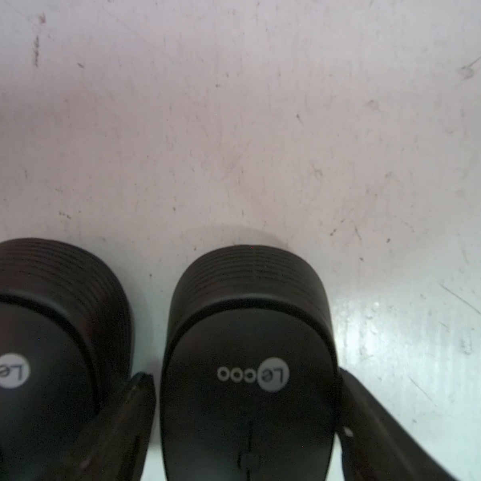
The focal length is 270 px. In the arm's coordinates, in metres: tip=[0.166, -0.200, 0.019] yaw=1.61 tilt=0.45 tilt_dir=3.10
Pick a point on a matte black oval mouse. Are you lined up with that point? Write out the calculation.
Matte black oval mouse: at (249, 388)
Going straight down, the gripper lands at: (240, 388)
Error right in the picture ≈ 0.001 m
Error up in the picture ≈ 0.008 m
Picture right, in the arm's axes = (cos(yaw), sin(yaw)) = (cos(1.61), sin(1.61)) = (-0.039, 0.999)
Picture up, in the arm's axes = (-sin(yaw), cos(yaw)) = (-0.999, -0.039)
Move = error right × picture right + error up × picture up = 0.001 × (-0.039, 0.999) + 0.008 × (-0.999, -0.039) = (-0.008, 0.001) m
Target = tip + move = (0.166, -0.200) + (-0.008, 0.001) = (0.158, -0.199) m
Length of the move = √((-0.008)² + 0.001²) = 0.008 m
Lined up (within 0.02 m)? 0.008 < 0.02, so yes
